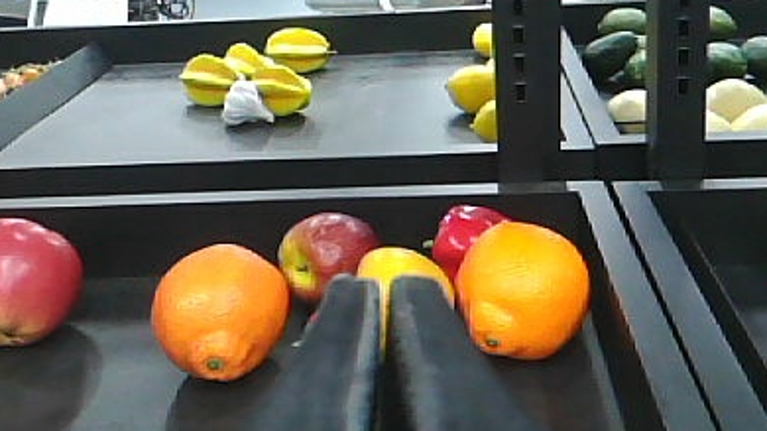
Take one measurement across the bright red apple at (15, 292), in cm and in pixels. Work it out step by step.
Real size ≈ 9.3 cm
Edges: (15, 219), (15, 345)
Apparent size = 345 - 219 = 126 px
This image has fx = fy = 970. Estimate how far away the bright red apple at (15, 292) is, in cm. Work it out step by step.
Distance = focal length · real size / apparent size = 970 · 9.3 / 126 = 71.6 cm
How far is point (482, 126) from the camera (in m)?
1.10
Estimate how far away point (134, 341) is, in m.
0.75
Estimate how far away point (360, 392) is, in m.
0.09
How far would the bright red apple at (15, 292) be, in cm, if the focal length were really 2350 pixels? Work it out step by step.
Distance = focal length · real size / apparent size = 2350 · 9.3 / 126 = 173.5 cm
